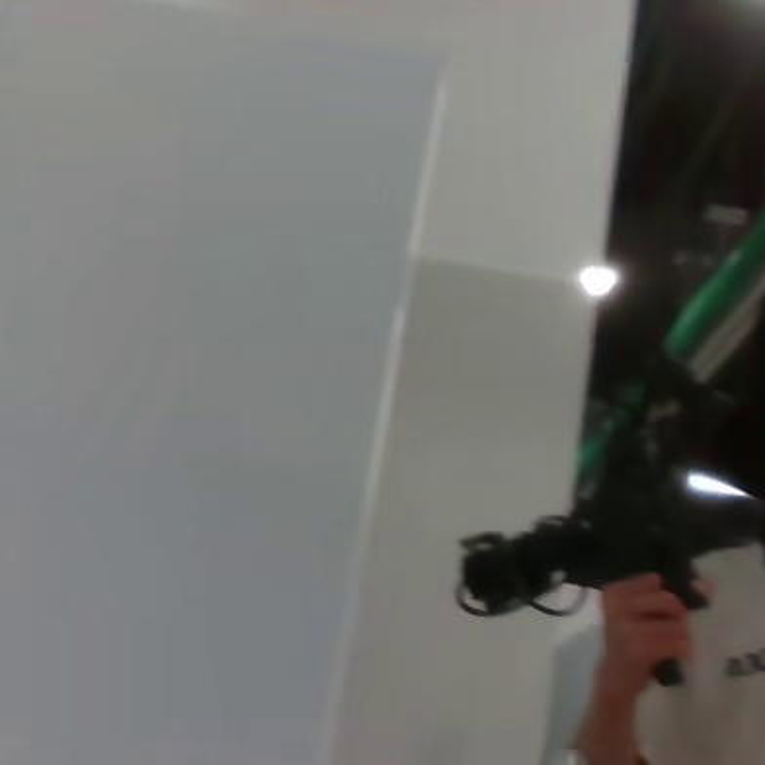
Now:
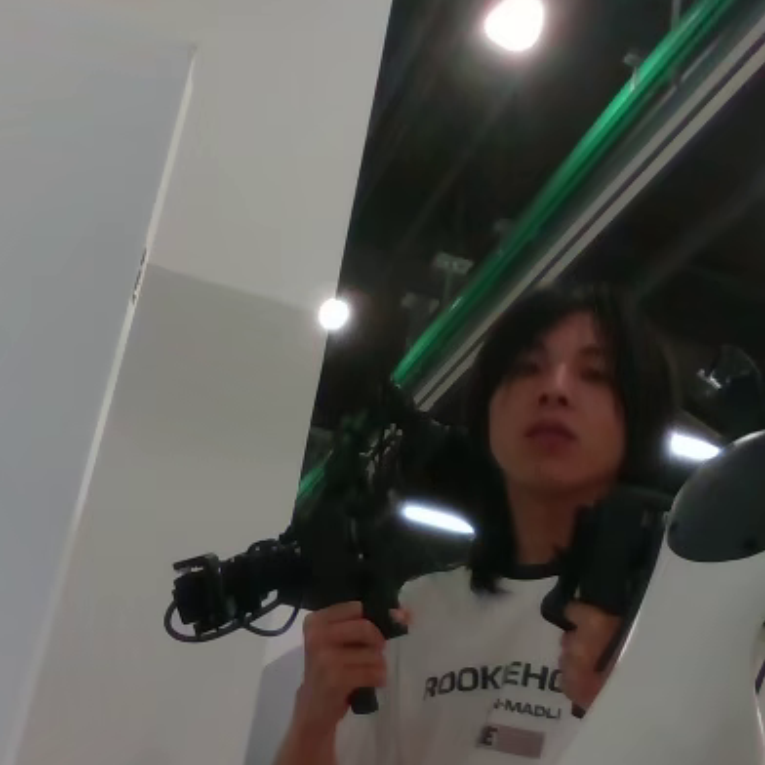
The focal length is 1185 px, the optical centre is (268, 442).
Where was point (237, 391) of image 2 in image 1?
[504, 373]
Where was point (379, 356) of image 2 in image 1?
[652, 319]
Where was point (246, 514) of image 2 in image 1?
[525, 493]
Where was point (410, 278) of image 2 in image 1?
[680, 234]
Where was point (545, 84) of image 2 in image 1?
out of view
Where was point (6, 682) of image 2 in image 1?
[313, 669]
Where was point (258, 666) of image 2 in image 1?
[547, 647]
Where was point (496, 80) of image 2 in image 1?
[761, 13]
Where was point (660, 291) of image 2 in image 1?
out of view
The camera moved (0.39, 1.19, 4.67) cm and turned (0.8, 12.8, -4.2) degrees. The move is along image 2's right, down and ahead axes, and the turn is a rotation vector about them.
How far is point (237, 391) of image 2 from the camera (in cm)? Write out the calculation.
Match in image 1: (504, 373)
Lens distortion: small
With the camera's turn undone = (504, 373) rotated by (-0.8, -12.8, 4.2) degrees = (240, 398)
Parallax in y = 398 - 391 = 7 px, too small to triangulate
Depth by eye ≈ 184.9 cm
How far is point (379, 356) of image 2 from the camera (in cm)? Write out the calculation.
Match in image 1: (652, 319)
Lens distortion: small
With the camera's turn undone = (652, 319) rotated by (-0.8, -12.8, 4.2) degrees = (382, 359)
Parallax in x = 382 - 379 = 3 px, too small to triangulate
Depth by eye ≈ 523.9 cm
